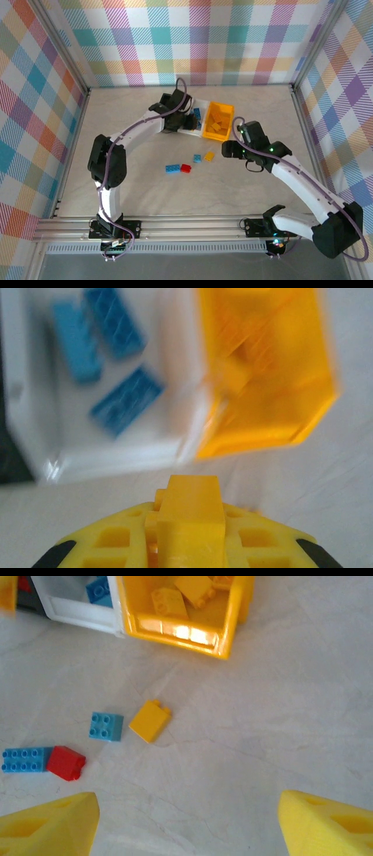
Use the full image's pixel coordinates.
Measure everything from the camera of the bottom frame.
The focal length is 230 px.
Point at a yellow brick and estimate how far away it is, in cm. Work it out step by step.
Pixel: (150, 721)
Endpoints: (138, 710), (163, 729)
Apparent size = sqrt((163 - 138)**2 + (729 - 710)**2) = 31 px
Actual size ~ 3.5 cm
Depth = focal length * actual size / apparent size = 230 * 3.5 / 31 = 26.0 cm
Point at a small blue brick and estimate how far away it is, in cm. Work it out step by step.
Pixel: (106, 726)
Endpoints: (90, 725), (121, 728)
Apparent size = sqrt((121 - 90)**2 + (728 - 725)**2) = 31 px
Actual size ~ 3.5 cm
Depth = focal length * actual size / apparent size = 230 * 3.5 / 31 = 26.0 cm
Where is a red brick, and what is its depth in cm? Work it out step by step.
Pixel: (66, 762)
Endpoints: (50, 756), (81, 770)
Apparent size = sqrt((81 - 50)**2 + (770 - 756)**2) = 34 px
Actual size ~ 4.3 cm
Depth = focal length * actual size / apparent size = 230 * 4.3 / 34 = 29.1 cm
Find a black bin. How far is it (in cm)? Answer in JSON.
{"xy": [23, 598], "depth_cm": 29.3}
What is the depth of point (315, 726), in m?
0.223
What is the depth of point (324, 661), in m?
0.229
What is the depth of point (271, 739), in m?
0.232
